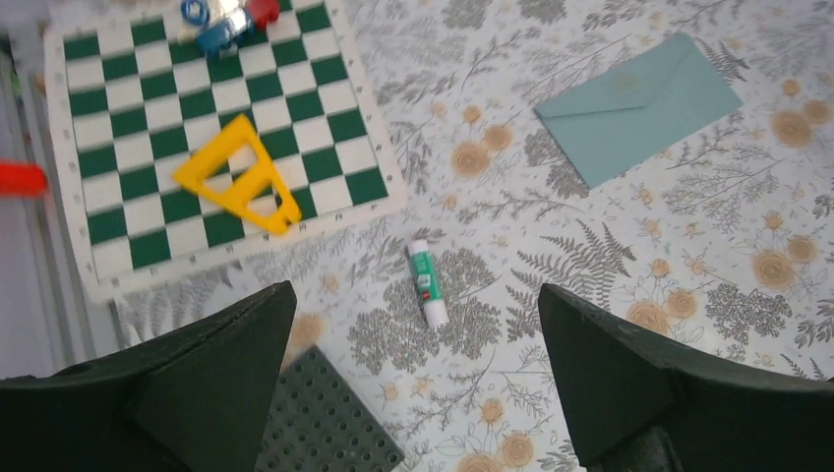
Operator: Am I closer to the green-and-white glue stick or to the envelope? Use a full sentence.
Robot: Between the envelope and the green-and-white glue stick, the end-of-arm tool is nearest to the green-and-white glue stick.
